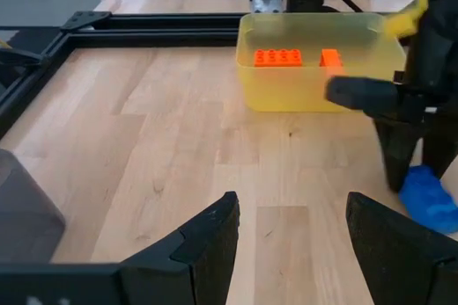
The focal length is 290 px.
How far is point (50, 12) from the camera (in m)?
2.36
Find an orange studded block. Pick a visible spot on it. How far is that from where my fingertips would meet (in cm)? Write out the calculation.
Where the fingertips would meet: at (293, 211), depth ≈ 11.0 cm
Orange studded block: at (269, 57), depth ≈ 37.5 cm
Ahead = object depth − fingertip depth = 37.5 − 11.0 = 26.5 cm
Right of the fingertips ≈ -0.7 cm
Down from the fingertips ≈ -15.6 cm
Total distance = √(ahead² + right² + down²) = √(26.5² + (-0.7)² + (-15.6)²) = 30.8 cm
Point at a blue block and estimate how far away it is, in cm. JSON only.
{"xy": [435, 212], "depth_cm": 23.1}
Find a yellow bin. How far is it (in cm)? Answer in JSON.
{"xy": [284, 89], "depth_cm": 31.6}
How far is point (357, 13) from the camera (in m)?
0.36
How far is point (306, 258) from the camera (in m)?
0.23
